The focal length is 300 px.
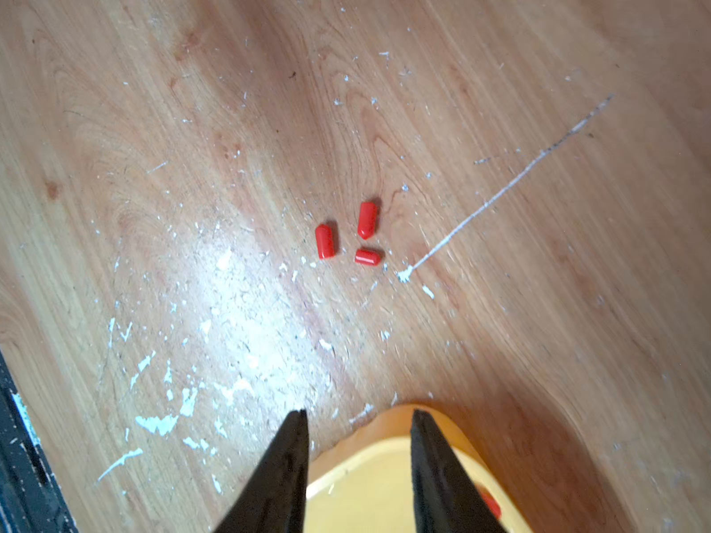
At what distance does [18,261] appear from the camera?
284 millimetres

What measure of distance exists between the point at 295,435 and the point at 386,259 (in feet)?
0.485

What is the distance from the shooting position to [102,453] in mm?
266

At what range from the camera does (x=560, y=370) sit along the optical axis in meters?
0.194

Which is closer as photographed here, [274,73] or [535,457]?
[535,457]

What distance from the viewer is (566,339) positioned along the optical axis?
19.3cm

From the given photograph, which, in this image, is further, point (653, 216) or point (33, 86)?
point (33, 86)

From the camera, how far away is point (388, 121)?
216 mm

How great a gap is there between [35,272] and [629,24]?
0.498 m

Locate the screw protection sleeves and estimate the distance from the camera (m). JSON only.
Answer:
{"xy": [367, 220], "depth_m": 0.213}

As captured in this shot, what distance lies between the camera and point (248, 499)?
2.52 inches

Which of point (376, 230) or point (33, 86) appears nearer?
point (376, 230)

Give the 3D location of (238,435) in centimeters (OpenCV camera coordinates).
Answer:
(-9.1, 12.4, 24.0)

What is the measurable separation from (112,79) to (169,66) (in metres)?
0.056

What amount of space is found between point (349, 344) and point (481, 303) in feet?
0.324

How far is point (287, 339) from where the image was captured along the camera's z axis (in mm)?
232

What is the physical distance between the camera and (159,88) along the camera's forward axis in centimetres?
25.5

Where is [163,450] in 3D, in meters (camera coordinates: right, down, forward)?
(-0.156, 0.141, 0.254)
